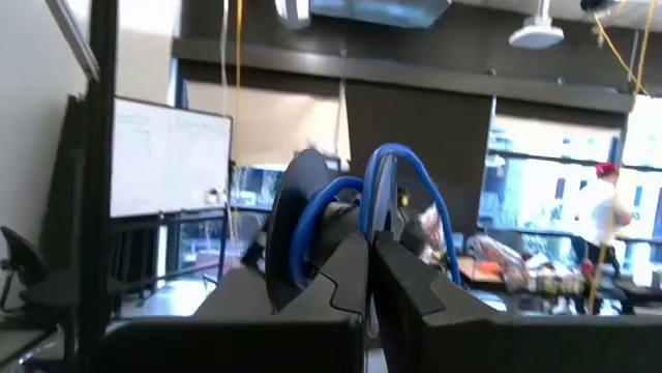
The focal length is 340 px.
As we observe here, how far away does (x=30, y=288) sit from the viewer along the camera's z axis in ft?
5.682

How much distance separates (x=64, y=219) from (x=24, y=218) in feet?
0.858

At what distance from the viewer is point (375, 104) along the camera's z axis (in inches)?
136.74

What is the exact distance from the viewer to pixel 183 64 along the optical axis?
334.1cm

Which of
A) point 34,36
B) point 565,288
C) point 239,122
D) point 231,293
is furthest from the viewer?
point 239,122

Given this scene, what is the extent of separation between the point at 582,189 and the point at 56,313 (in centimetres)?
465.3

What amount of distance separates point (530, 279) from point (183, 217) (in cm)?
278.4

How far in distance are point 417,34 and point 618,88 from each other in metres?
2.343

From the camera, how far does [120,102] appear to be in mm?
2428

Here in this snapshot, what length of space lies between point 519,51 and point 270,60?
104.42 inches

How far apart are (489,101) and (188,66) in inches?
124.23

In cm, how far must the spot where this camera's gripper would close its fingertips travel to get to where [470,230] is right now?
376.0

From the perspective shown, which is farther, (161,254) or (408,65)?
(408,65)

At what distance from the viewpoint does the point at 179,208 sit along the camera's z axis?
2.942 meters

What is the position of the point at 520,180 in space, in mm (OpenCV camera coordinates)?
(2044, -77, 3697)

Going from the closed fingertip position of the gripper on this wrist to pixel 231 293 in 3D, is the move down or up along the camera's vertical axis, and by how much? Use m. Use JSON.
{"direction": "down", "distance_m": 0.396}

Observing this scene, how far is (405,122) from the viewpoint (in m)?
3.497

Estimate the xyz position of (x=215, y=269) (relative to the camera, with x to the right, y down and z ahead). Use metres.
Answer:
(-1.225, 0.826, 3.352)

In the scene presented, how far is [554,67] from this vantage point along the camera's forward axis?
11.831 ft

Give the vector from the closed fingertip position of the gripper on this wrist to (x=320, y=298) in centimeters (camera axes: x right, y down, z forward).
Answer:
(-1.4, 0.2, -4.7)

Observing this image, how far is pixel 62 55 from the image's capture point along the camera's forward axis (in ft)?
9.068

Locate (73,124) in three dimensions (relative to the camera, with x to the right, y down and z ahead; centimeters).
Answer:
(-218.0, -52.0, 273.2)

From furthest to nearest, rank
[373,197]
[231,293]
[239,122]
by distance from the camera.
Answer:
[239,122] → [231,293] → [373,197]

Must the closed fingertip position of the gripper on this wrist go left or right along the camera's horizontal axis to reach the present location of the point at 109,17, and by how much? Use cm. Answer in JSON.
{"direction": "left", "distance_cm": 42.4}

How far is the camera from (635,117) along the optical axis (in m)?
3.715

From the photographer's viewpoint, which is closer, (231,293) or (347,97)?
(231,293)
